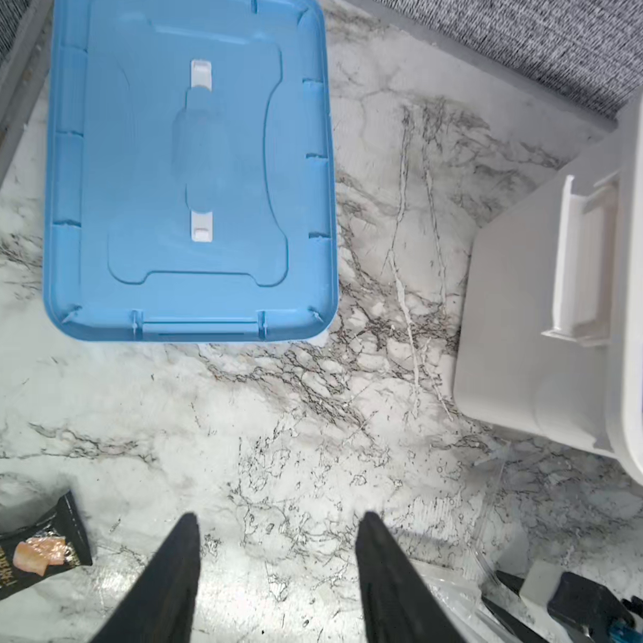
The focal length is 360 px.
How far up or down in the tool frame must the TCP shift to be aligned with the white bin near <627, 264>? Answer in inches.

up: 1.1 inches

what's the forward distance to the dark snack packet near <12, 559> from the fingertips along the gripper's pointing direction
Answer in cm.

9.7 centimeters

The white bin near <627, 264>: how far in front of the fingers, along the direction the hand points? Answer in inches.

5.2 inches

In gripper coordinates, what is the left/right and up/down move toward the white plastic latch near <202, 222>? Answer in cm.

left: 6.2 centimeters; up: 2.5 centimeters

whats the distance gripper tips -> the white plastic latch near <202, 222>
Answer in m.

0.275 meters

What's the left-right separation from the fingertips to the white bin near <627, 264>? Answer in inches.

right: 7.8 inches

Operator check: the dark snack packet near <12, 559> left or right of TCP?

left

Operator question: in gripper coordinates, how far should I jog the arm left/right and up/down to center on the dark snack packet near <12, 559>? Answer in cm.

left: 18.1 centimeters; down: 15.6 centimeters

